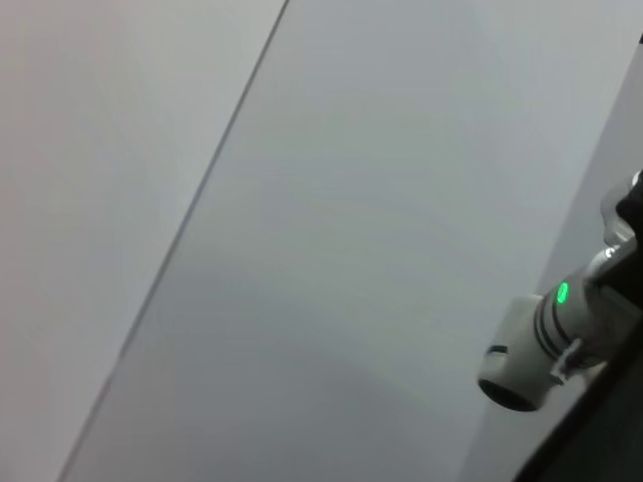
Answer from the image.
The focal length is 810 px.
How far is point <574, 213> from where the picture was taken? 1.426 metres.
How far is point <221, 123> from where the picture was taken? 0.891 metres.
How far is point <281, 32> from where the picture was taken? 0.934 metres.
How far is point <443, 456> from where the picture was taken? 0.815 metres.
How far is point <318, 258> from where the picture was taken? 0.872 metres.
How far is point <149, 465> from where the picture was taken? 0.840 metres.
